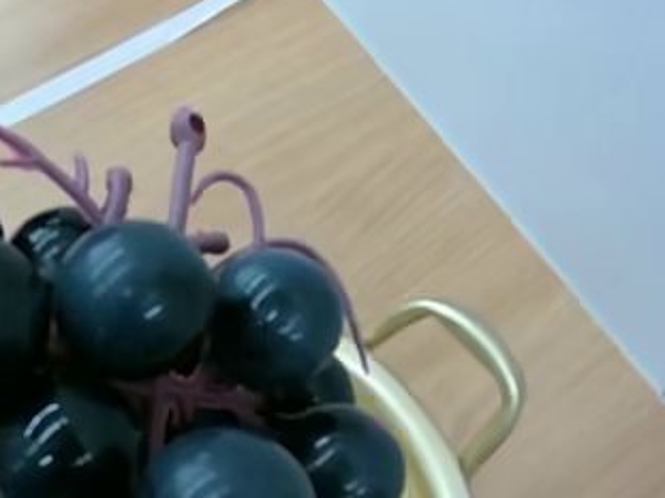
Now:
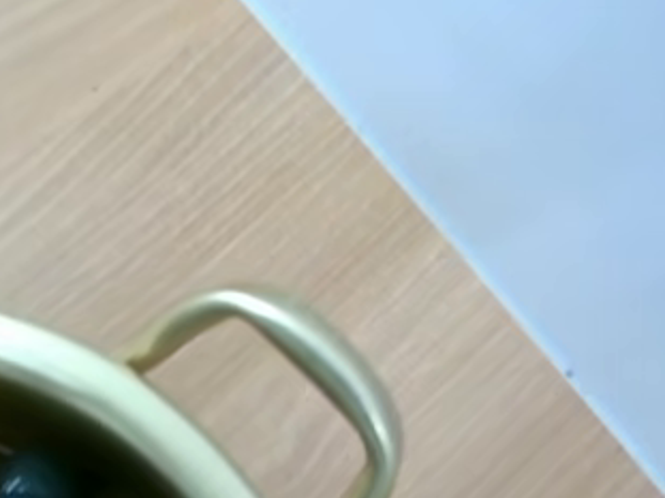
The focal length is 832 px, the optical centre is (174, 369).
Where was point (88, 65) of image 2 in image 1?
[321, 164]
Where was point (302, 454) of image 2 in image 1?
[459, 431]
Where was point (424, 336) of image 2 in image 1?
[552, 359]
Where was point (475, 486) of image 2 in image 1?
[586, 466]
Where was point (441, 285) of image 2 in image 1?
[567, 325]
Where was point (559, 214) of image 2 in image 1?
[654, 276]
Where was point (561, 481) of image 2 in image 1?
[653, 470]
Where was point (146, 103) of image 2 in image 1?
[359, 190]
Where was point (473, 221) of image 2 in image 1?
[593, 280]
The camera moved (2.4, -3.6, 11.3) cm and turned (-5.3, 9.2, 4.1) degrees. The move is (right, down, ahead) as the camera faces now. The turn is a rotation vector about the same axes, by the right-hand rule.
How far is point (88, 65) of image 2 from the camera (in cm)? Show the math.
Match in image 1: (321, 164)
Lens distortion: small
With the camera's turn undone = (321, 164) rotated by (5.3, -9.2, -4.1) degrees = (170, 78)
Shift in x = 170 - 88 = 82 px
Pixels from centre = 170 - 174 = -4 px
Depth = (focal length * move right - pixels from centre * move ahead) / shift = (832 * 2.4 - (-4) * 11.3) / 82 = (1996.8 - (-45.2)) / 82 = 2042 / 82 = 24.9 cm
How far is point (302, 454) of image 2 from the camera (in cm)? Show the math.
Match in image 1: (459, 431)
Lens distortion: small
With the camera's turn undone = (459, 431) rotated by (5.3, -9.2, -4.1) degrees = (317, 338)
Shift in y = 338 - 454 = -116 px
Pixels from centre = 338 - 369 = -31 px
Depth = (focal length * move down - pixels from centre * move ahead) / shift = (832 * (-3.6) - (-31) * 11.3) / (-116) = (-2995.2 - (-350.3)) / (-116) = -2644.9 / (-116) = 22.8 cm
